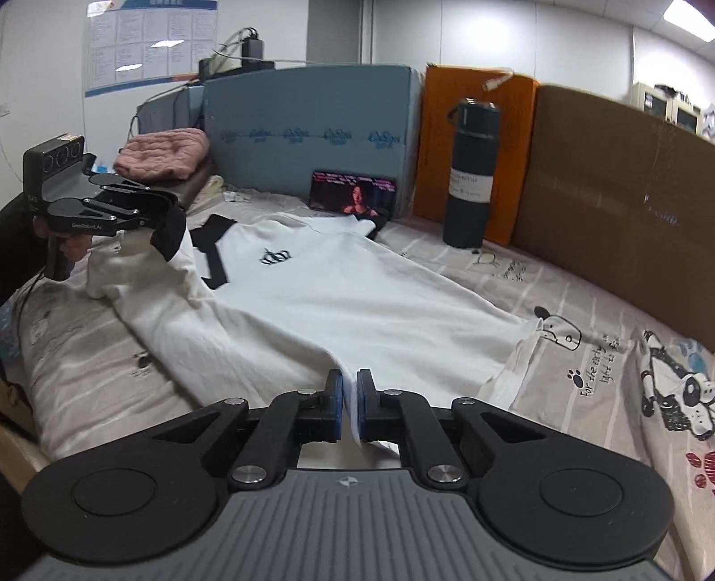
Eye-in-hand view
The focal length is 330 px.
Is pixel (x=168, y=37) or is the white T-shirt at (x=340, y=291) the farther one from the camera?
Pixel (x=168, y=37), I'd say.

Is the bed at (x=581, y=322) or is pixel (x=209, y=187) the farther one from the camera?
Pixel (x=209, y=187), I'd say.

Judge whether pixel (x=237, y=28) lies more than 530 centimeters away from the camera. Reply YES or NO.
NO

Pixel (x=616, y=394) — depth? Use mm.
That's 215 millimeters.

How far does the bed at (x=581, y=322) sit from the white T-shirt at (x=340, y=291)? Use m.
I'd say 0.272 meters.

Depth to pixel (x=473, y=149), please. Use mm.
Roughly 400 millimeters from the viewpoint.

